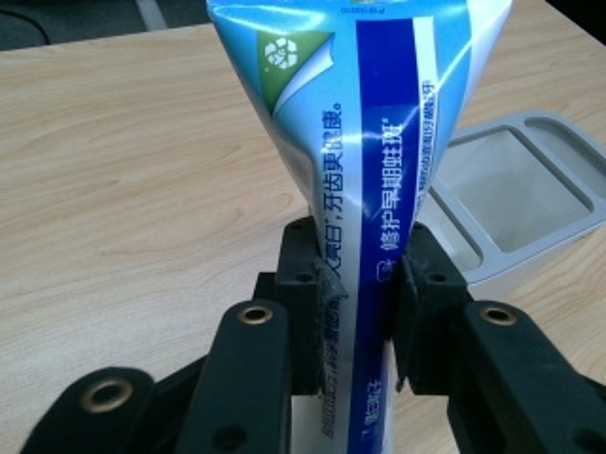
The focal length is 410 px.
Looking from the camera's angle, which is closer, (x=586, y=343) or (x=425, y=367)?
(x=425, y=367)

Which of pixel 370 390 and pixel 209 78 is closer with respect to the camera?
pixel 370 390

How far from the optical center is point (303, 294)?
3.04 inches

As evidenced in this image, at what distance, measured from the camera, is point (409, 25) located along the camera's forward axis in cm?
7.1

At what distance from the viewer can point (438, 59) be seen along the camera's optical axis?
73 millimetres

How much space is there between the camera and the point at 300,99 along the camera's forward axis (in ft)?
0.24

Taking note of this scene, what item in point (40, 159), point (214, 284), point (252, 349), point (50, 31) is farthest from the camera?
point (50, 31)

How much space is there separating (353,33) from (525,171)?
0.20m

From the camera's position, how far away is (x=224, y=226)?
30.0cm

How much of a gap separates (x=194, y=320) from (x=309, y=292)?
0.20 meters

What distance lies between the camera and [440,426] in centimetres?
24.4

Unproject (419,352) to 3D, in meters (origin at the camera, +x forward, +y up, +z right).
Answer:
(0.078, -0.024, 0.022)

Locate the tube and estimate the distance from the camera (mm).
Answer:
(366, 142), 75 mm

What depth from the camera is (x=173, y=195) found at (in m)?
0.31

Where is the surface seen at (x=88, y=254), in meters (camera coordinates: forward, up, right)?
(0.273, -0.018, -0.142)

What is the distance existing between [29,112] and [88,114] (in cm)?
4.3

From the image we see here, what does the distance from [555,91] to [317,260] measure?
495mm

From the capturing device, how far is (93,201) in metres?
0.30
